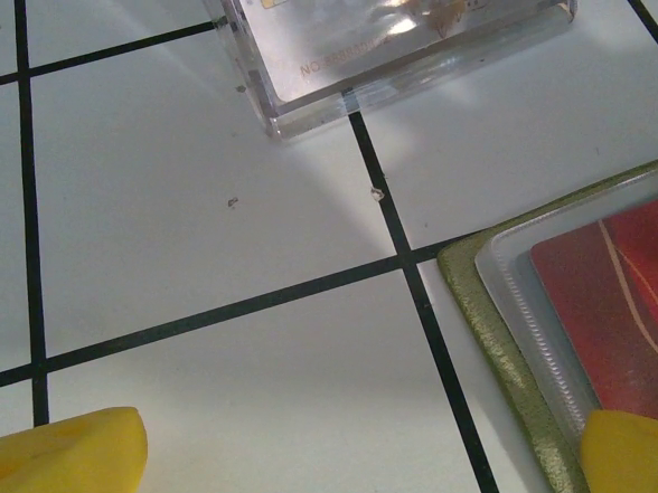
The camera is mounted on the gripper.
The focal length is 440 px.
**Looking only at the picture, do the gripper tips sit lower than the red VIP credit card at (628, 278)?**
Yes.

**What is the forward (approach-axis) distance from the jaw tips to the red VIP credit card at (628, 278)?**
0.022 m.

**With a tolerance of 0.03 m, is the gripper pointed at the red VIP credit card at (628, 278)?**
No.

